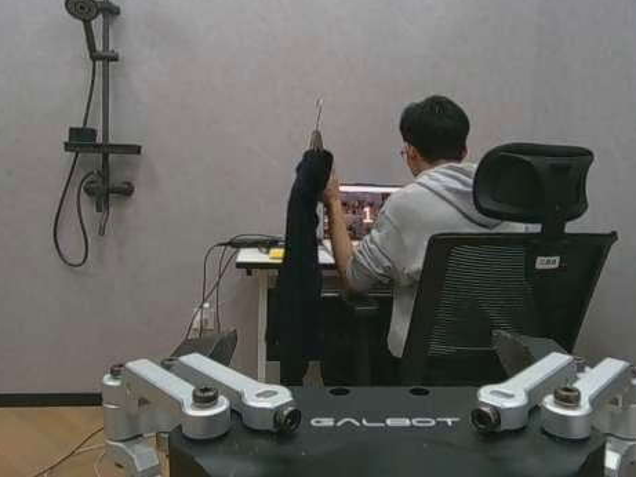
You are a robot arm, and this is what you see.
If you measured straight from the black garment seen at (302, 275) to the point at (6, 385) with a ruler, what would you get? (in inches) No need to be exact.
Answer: The black garment seen at (302, 275) and the point at (6, 385) are 67in apart.
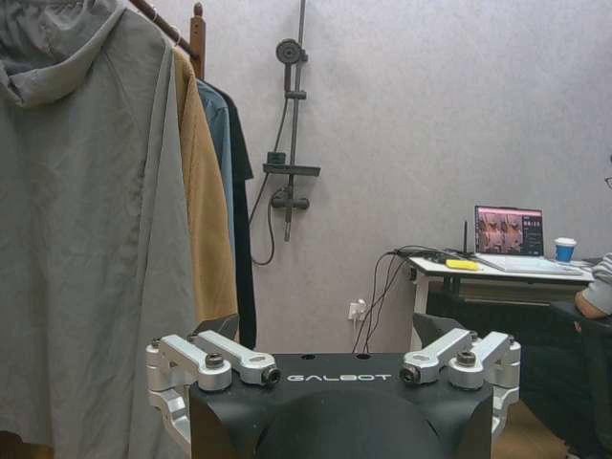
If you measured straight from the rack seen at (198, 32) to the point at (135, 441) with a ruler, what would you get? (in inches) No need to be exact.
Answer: The rack seen at (198, 32) and the point at (135, 441) are 42in apart.
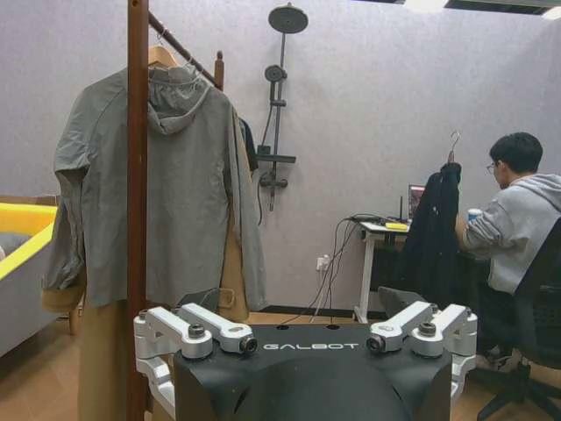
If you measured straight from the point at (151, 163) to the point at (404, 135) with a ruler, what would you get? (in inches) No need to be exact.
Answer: The point at (151, 163) and the point at (404, 135) are 74in apart.
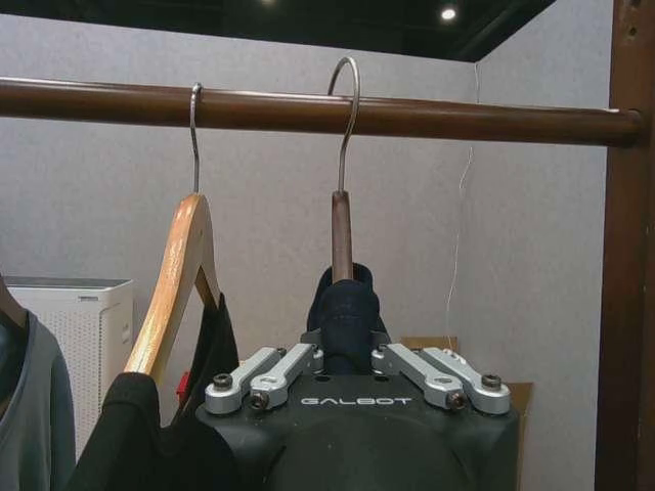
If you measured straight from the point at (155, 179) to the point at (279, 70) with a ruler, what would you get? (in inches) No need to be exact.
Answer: The point at (155, 179) and the point at (279, 70) are 19in apart.
